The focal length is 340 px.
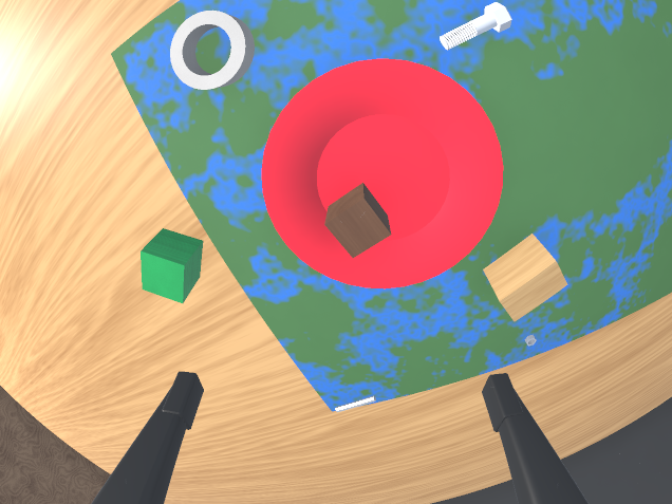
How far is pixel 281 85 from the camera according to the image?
19.4 cm

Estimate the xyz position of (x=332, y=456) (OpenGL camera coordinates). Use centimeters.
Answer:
(-0.5, -28.5, -41.9)

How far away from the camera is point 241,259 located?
0.260 m

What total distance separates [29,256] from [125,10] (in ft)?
0.944

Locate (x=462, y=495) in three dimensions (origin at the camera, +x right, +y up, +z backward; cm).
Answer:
(23.9, -46.1, -50.6)

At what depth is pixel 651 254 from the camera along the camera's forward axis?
0.234m

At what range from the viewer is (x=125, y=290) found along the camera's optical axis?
287mm

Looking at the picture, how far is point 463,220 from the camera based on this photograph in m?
0.222

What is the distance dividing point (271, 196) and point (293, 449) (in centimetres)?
36.5

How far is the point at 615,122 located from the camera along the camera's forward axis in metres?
0.183

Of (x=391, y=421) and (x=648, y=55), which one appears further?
(x=391, y=421)

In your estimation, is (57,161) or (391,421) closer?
(57,161)

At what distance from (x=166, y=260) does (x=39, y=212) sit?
0.182 metres

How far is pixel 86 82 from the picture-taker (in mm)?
190

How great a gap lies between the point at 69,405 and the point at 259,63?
2.108 ft

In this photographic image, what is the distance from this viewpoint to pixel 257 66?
18.8cm

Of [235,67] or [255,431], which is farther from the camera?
[255,431]
